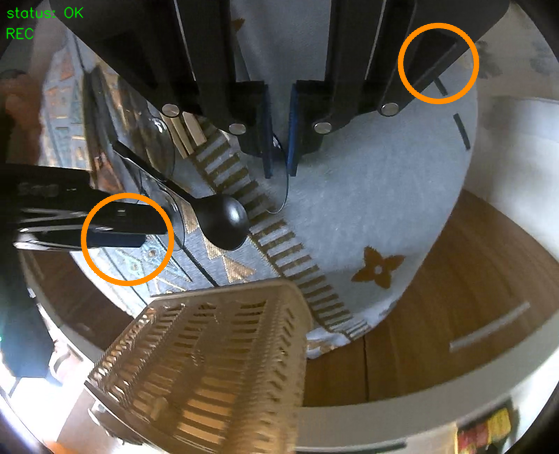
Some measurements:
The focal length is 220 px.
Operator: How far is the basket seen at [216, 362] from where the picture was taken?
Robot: 10.3 centimeters
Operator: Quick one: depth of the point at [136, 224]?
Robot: 10.8 centimeters
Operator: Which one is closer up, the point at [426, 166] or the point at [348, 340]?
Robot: the point at [426, 166]
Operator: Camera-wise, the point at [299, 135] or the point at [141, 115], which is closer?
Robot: the point at [299, 135]
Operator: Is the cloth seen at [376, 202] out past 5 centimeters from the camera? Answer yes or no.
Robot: yes
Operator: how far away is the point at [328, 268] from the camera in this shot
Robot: 15.3 centimeters
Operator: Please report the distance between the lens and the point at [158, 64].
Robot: 4.3 centimeters
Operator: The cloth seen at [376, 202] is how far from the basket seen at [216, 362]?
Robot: 14.0 centimeters
